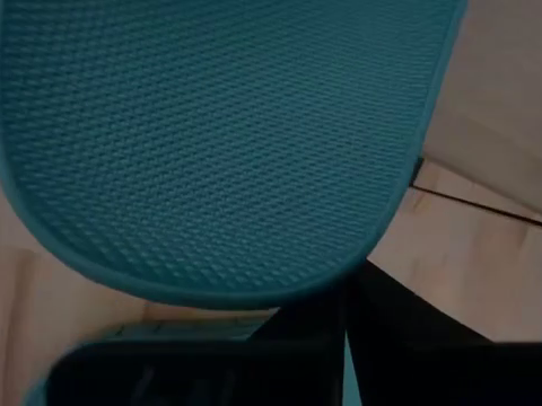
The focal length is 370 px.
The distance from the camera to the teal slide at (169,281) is 79 millimeters.
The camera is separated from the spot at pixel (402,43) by 101 millimeters.
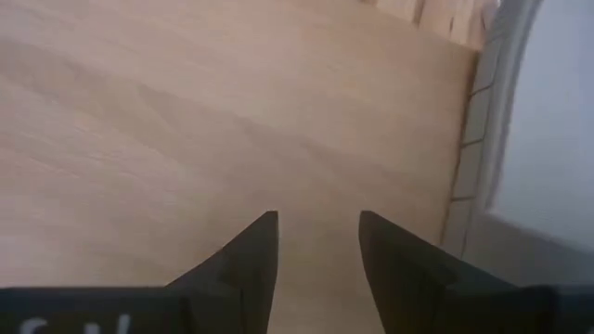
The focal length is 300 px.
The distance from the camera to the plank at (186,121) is 119 millimeters.
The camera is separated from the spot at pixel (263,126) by 125 millimeters.
